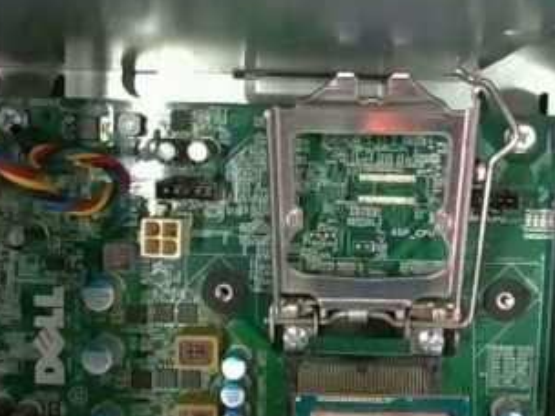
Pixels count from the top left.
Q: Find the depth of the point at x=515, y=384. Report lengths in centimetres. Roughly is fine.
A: Maybe 19 centimetres.
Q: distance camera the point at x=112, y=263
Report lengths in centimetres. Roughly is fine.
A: Somewhere near 19 centimetres.
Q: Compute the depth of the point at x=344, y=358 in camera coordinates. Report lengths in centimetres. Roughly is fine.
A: Close to 19 centimetres.
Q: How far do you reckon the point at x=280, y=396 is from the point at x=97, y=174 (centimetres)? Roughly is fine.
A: Around 8 centimetres.
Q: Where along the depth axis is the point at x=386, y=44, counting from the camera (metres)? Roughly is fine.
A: It's 0.14 metres away.
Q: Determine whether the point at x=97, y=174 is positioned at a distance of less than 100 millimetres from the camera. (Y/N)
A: N
